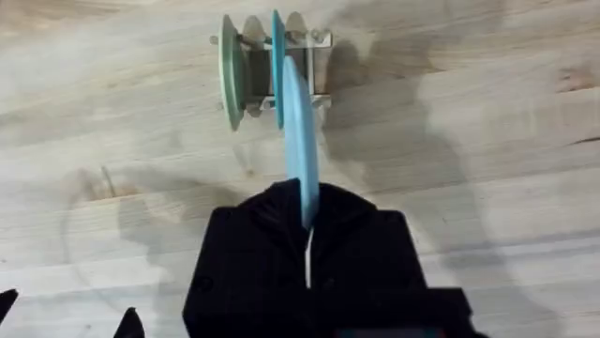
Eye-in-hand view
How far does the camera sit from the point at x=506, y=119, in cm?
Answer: Close to 39.0 cm.
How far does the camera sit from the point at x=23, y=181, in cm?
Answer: Close to 48.7 cm.
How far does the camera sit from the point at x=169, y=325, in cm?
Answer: Close to 51.9 cm.
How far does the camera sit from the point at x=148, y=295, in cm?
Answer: Close to 50.9 cm.
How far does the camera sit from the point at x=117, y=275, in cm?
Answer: Close to 50.7 cm.
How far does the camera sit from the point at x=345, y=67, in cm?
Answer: Close to 39.6 cm.
